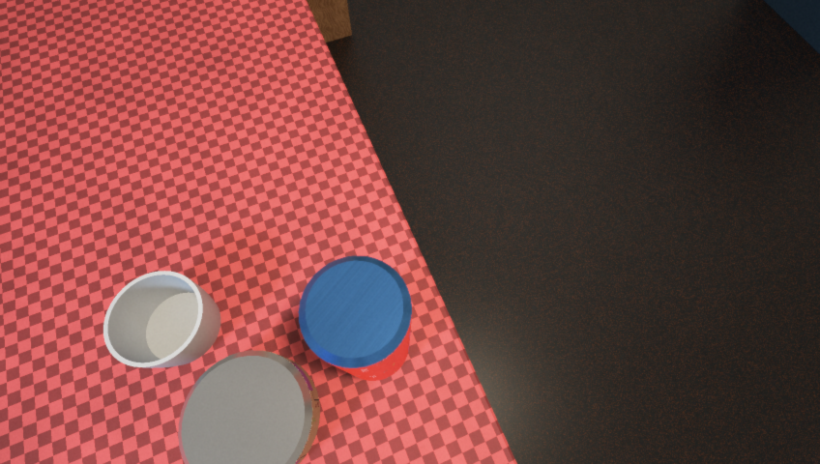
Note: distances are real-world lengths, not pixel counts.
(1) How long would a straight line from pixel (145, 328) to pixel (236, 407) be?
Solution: 10.9 centimeters
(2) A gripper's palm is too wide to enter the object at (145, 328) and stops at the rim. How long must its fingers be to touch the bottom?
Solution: 3.8 centimeters
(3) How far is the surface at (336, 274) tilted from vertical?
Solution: 90°
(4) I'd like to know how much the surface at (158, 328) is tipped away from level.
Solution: 0°
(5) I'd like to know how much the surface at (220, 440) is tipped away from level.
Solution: 0°
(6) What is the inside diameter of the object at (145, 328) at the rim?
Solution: 6.0 centimeters
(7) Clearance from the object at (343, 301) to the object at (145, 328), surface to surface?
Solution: 8.9 centimeters
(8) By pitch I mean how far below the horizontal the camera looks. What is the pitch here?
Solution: 68°
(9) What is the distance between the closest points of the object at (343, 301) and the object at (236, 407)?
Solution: 2.4 centimeters
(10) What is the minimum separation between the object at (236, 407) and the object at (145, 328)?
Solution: 1.9 centimeters
